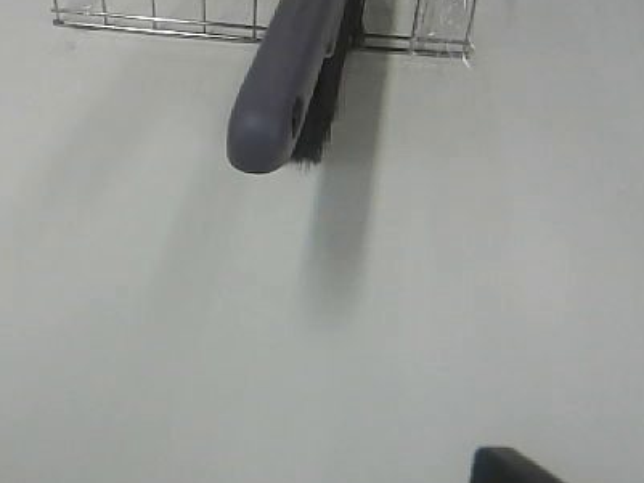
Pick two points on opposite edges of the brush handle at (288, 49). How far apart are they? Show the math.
True size ≈ 2.9 cm
Edge pixels: (263, 39), (321, 63)
Size in pixels = √((321 - 263)² + (63 - 39)²) = 63 px
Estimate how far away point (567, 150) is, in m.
0.49
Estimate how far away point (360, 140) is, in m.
0.50
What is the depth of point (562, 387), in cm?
38.5
